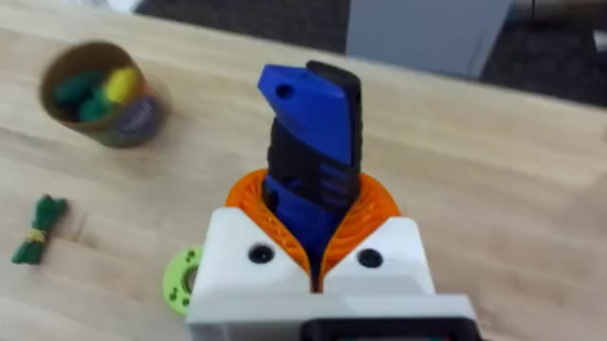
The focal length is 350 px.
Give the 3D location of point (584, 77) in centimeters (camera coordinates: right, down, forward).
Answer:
(128.7, -41.2, 160.7)

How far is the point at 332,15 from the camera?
1.811m

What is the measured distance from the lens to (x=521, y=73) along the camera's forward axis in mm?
1625

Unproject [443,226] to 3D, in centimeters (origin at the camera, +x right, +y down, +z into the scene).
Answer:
(20.0, 9.1, 51.2)

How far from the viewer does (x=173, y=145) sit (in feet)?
1.834

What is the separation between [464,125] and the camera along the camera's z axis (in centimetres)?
57.3

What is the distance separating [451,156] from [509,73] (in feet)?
4.459

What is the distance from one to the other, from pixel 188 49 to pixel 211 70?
2.62 inches

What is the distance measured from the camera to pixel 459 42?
1.423 metres

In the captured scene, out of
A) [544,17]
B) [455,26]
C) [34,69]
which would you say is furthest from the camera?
[544,17]

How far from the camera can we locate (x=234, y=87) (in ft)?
1.957

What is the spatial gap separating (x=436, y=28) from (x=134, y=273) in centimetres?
137.3

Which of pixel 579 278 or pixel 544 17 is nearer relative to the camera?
pixel 579 278

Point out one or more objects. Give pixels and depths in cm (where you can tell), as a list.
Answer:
- vegetable (35,231): 49.2 cm
- screwdriver (313,133)
- bucket (103,93): 50.0 cm

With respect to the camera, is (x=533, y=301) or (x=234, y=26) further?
(x=234, y=26)

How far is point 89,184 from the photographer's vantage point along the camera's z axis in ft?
1.762

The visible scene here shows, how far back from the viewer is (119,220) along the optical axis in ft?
1.694

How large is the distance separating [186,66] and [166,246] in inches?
12.37
